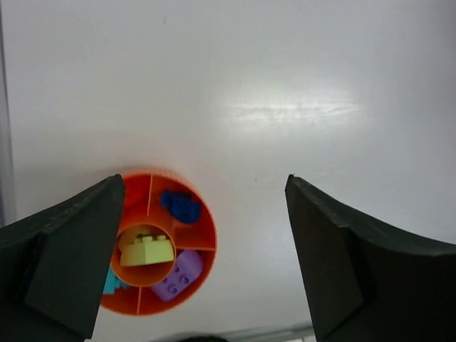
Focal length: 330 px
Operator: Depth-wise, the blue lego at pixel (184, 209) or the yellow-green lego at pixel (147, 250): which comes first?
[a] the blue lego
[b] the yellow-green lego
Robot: [b] the yellow-green lego
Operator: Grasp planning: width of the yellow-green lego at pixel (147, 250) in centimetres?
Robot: 2.5 cm
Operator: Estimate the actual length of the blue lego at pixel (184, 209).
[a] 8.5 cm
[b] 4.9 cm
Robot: [b] 4.9 cm
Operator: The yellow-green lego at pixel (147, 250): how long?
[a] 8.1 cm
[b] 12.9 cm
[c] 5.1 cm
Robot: [c] 5.1 cm
